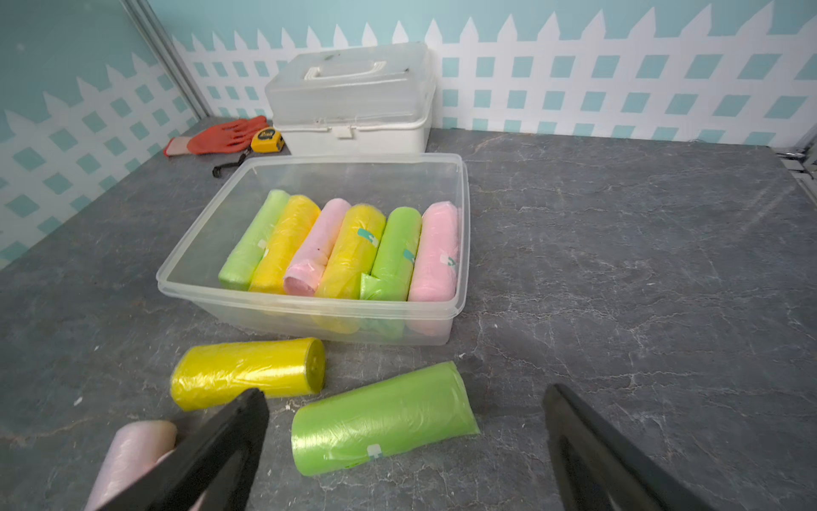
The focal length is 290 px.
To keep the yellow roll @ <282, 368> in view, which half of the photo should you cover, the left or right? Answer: right
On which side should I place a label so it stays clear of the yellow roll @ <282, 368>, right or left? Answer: right
